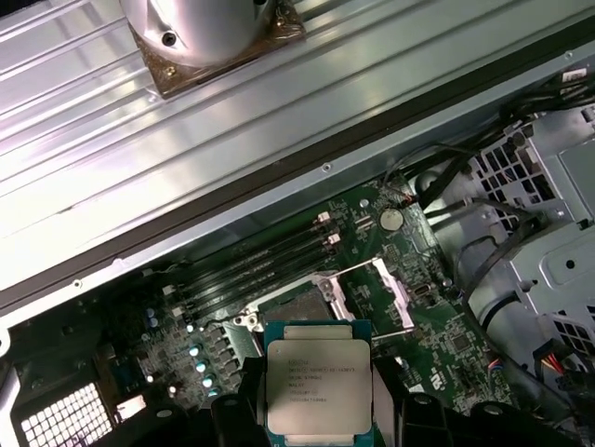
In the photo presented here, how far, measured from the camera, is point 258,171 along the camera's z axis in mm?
186

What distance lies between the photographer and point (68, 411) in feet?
0.825

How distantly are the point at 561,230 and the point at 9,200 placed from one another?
48.5cm

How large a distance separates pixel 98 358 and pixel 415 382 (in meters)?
0.269

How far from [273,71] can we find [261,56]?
2.0cm

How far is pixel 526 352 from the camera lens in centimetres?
33.0

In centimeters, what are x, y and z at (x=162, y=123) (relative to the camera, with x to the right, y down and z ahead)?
(-13.7, -10.6, 37.0)

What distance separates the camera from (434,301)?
1.043 feet

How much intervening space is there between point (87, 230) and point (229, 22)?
239 millimetres

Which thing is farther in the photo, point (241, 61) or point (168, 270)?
point (241, 61)

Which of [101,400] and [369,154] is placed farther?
[101,400]

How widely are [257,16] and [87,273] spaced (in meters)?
0.281

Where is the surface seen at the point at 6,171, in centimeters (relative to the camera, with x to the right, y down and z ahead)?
(-29.4, -5.7, 36.8)

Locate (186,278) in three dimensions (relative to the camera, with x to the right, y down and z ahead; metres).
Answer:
(-0.099, 0.045, 0.327)

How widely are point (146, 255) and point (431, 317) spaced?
9.73 inches

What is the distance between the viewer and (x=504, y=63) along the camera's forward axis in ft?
0.616

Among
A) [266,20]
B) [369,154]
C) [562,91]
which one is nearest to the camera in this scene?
[369,154]

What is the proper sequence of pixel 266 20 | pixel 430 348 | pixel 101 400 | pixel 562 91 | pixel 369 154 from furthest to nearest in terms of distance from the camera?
pixel 266 20, pixel 430 348, pixel 101 400, pixel 562 91, pixel 369 154

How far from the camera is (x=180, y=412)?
0.101 m

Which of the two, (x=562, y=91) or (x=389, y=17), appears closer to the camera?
(x=562, y=91)

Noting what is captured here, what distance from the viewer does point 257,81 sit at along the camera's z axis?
37.0cm

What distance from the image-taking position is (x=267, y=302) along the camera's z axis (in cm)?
32.5

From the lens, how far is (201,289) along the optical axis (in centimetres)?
32.6
